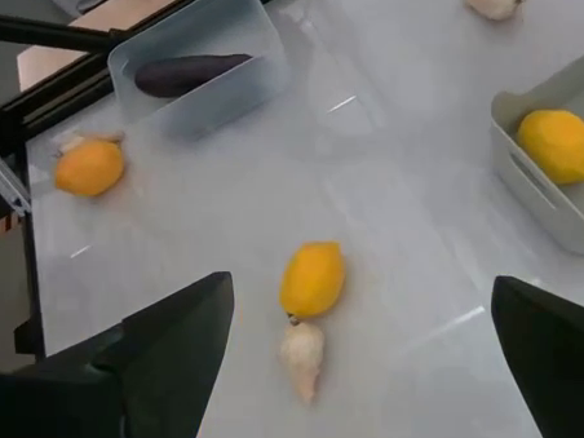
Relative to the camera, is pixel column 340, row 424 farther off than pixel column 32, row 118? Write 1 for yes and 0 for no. 0
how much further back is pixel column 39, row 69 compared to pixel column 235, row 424 About 271 millimetres
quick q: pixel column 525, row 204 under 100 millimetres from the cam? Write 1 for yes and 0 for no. 0
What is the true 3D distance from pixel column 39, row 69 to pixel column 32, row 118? About 100 millimetres
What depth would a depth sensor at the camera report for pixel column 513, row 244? About 335 millimetres
